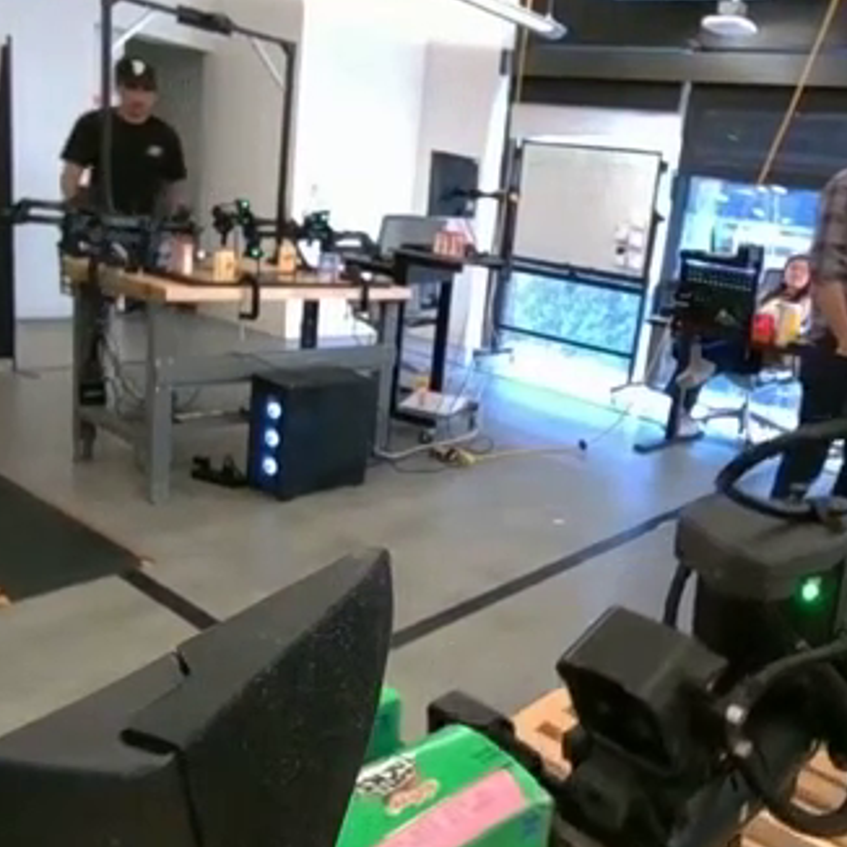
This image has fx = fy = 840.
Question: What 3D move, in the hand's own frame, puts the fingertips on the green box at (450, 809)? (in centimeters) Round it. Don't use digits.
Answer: Left four centimetres, then down eleven centimetres, then forward seven centimetres

